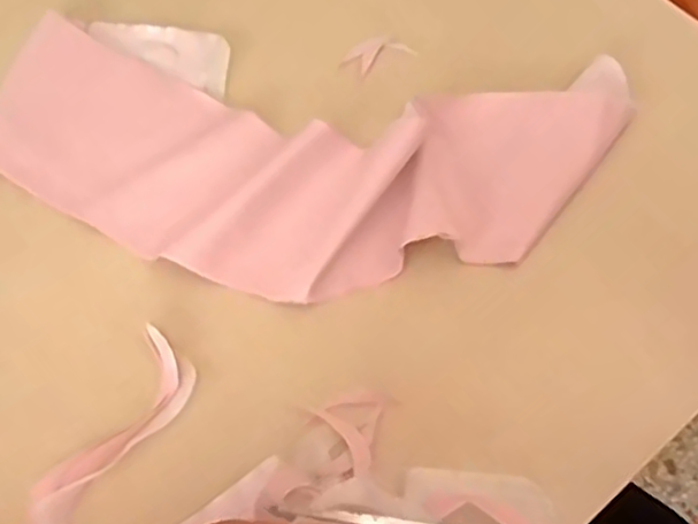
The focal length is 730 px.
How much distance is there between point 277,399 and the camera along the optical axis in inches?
13.56

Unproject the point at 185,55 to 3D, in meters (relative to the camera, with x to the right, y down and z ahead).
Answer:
(-0.098, -0.124, 0.436)

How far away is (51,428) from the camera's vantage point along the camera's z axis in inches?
13.26

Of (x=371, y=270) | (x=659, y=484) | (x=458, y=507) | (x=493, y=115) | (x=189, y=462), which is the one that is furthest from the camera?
(x=659, y=484)

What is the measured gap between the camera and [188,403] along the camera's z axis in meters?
0.339

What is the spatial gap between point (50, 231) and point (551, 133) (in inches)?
10.79

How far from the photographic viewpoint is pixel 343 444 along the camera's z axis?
1.084ft

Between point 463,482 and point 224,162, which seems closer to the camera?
point 463,482

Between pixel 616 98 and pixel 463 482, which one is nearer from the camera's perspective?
pixel 463 482

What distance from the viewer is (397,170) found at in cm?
37.9

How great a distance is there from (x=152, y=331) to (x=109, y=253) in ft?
0.168

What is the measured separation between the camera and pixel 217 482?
1.082 ft

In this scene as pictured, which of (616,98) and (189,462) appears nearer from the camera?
(189,462)

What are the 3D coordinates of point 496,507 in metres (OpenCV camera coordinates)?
(0.063, 0.105, 0.311)

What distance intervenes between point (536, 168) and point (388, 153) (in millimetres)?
83

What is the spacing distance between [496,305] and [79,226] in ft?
0.719

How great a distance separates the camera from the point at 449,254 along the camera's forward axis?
1.219 feet

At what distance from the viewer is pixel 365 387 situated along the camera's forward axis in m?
0.348

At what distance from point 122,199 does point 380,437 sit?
18.3 cm

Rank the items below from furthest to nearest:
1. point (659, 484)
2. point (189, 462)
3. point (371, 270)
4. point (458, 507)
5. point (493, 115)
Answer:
point (659, 484)
point (493, 115)
point (371, 270)
point (189, 462)
point (458, 507)

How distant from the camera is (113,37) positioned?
440 mm

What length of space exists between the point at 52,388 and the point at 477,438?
0.204 m

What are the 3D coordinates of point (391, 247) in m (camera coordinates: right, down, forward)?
(0.021, -0.007, 0.368)
